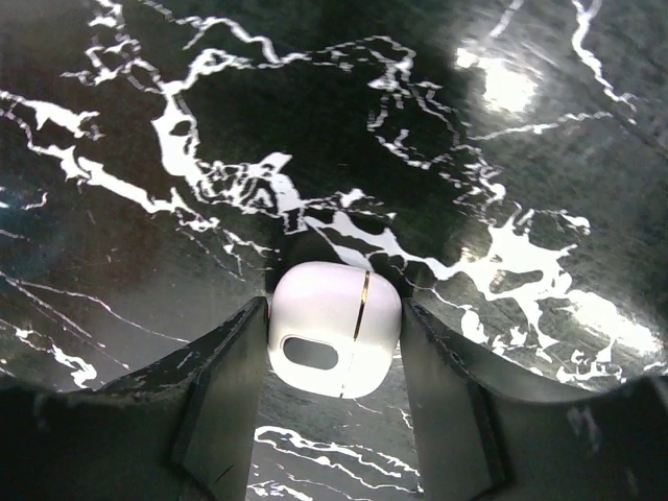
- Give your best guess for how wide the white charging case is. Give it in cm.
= 4.4
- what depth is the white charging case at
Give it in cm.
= 13.2
